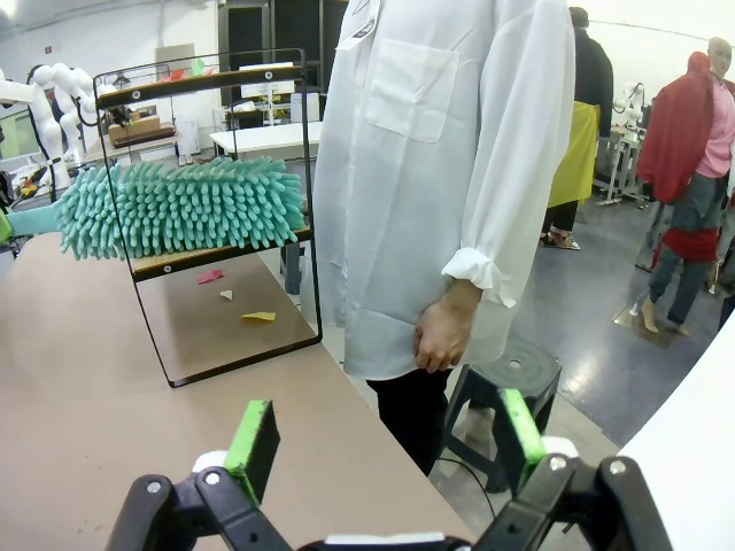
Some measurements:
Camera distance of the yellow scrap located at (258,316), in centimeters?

From the lens, the yellow scrap located at (258,316) is about 59.7 centimeters away.

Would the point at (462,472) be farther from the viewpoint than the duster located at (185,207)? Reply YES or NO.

YES

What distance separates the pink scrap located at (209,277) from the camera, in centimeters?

Relative to the camera, the pink scrap located at (209,277) sits at a depth of 70.2 centimeters.

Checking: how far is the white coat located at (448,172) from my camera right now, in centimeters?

Relative to the camera, the white coat located at (448,172) sits at a depth of 55.6 centimeters.

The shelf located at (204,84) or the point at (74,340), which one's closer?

In this photo, of the point at (74,340) and the shelf located at (204,84), the one closer to the camera is the shelf located at (204,84).

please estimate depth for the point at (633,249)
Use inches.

In camera coordinates, the point at (633,249) has a depth of 109.1 inches.

